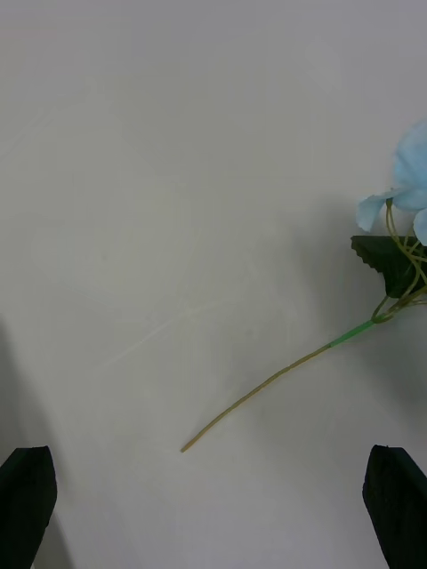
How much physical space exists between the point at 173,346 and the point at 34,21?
277 millimetres

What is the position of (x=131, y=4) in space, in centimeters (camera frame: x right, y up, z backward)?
(-6.4, 22.4, -27.4)

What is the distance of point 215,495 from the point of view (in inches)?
10.03

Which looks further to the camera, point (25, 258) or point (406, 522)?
point (25, 258)

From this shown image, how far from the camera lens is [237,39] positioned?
0.904ft

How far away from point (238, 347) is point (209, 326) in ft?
0.088

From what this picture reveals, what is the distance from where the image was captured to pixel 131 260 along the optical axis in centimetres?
26.3

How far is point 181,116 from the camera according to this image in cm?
27.0

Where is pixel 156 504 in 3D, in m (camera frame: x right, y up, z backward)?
(-0.041, -0.161, -0.253)

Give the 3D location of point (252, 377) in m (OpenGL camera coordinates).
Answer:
(0.030, -0.069, -0.260)

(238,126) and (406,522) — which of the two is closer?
(406,522)

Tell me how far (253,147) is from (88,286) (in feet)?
0.543

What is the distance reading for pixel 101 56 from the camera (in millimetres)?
271

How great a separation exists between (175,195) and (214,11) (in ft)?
0.506

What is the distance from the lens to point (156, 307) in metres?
0.262

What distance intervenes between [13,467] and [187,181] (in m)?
0.222

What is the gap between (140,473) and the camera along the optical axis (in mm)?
254

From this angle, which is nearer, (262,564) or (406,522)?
(406,522)

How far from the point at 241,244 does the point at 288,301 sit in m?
0.056

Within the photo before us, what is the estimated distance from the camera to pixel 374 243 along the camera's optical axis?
26.3 centimetres

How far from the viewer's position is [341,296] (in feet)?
0.872
